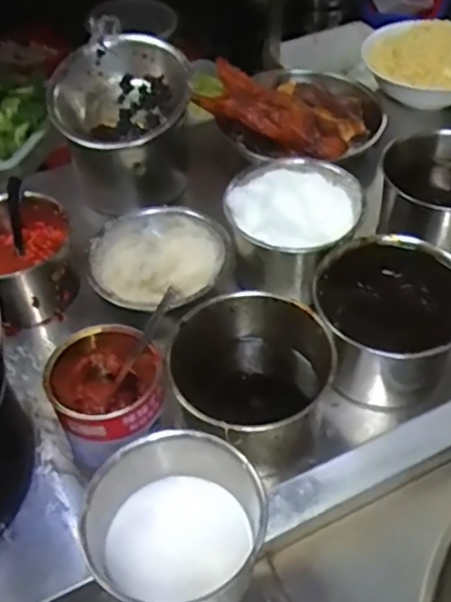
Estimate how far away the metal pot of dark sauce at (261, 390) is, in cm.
65.2
